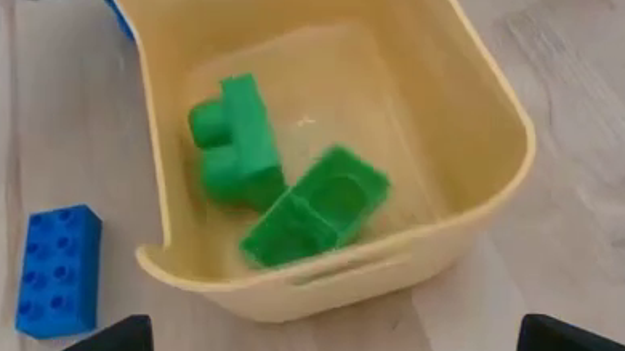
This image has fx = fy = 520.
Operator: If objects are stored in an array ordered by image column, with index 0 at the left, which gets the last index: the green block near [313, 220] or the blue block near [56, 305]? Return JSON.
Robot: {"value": "the green block"}
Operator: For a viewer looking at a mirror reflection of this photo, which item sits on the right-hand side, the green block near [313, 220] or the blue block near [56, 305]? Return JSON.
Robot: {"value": "the blue block"}
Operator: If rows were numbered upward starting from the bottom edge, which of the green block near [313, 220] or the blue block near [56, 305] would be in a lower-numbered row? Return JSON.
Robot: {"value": "the blue block"}
